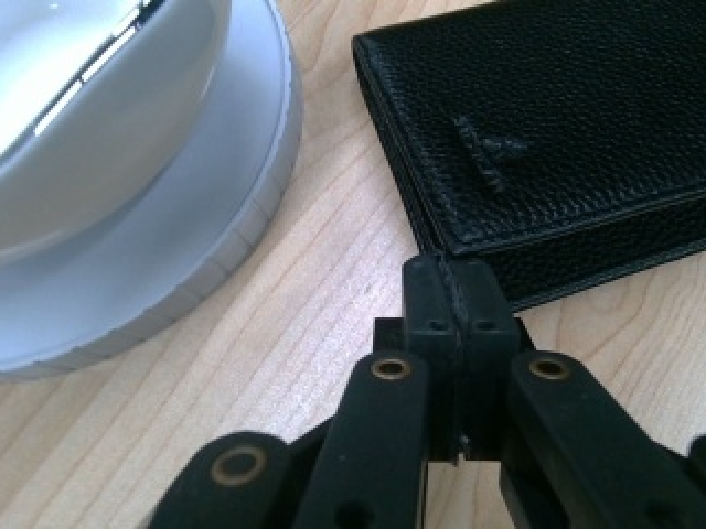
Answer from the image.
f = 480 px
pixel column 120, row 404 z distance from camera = 13.8 centimeters.
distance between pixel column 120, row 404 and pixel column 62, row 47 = 10.9 centimeters.
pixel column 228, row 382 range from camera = 13.6 centimeters.
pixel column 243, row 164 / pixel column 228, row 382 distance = 6.2 centimeters.
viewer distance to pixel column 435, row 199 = 9.7 centimeters.
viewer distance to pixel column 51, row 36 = 15.4 centimeters.
